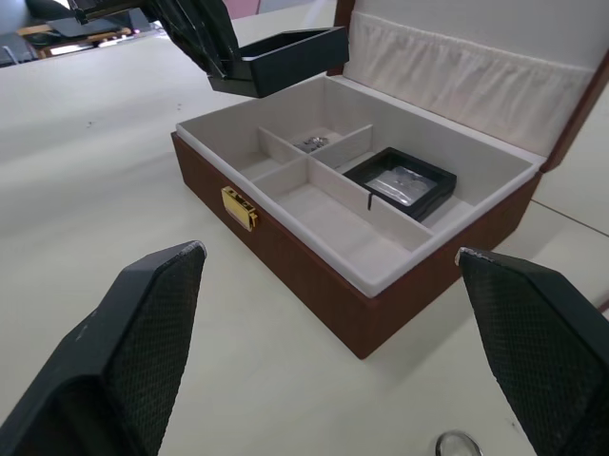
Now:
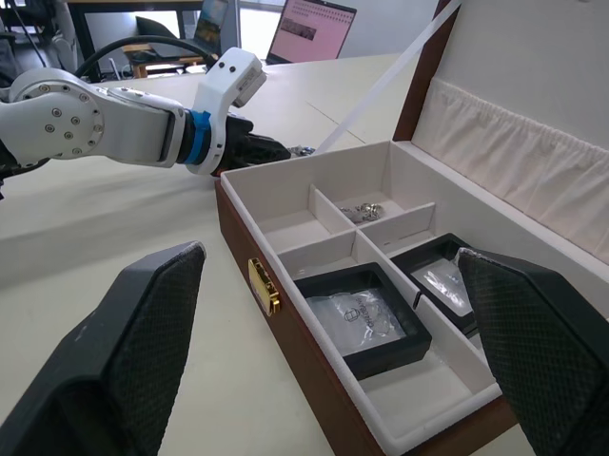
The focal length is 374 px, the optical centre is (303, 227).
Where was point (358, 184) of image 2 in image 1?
[302, 121]
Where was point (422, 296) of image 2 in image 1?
[374, 196]
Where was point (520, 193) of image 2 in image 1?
[440, 101]
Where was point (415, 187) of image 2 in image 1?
[353, 114]
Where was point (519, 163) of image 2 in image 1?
[436, 75]
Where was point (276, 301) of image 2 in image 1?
[254, 216]
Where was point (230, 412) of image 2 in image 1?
[233, 316]
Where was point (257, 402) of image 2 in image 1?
[254, 304]
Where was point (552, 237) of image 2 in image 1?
[470, 131]
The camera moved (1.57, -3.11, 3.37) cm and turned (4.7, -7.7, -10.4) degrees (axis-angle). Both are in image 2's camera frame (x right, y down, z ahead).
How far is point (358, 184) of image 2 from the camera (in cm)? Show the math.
Same point in image 1: (302, 121)
Lens distortion: small
Without the rotation = (302, 121) rotated by (-4.7, 7.7, 10.4) degrees = (368, 158)
Shift in y = 158 - 184 = -26 px
Pixels from centre = 158 - 227 = -69 px
Depth = (focal length × move down - pixels from centre × move ahead) / shift = (374 × (-3.11) - (-69) × 3.37) / (-26) = (-1163.14 - (-232.53)) / (-26) = -930.61 / (-26) = 35.8 cm
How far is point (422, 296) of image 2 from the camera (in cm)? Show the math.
Same point in image 1: (374, 196)
Lens distortion: small
Without the rotation = (374, 196) rotated by (-4.7, 7.7, 10.4) degrees = (429, 244)
Shift in y = 244 - 296 = -52 px
Pixels from centre = 244 - 227 = 17 px
Depth = (focal length × move down - pixels from centre × move ahead) / shift = (374 × (-3.11) - 17 × 3.37) / (-52) = (-1163.14 - 57.29) / (-52) = -1220.43 / (-52) = 23.5 cm
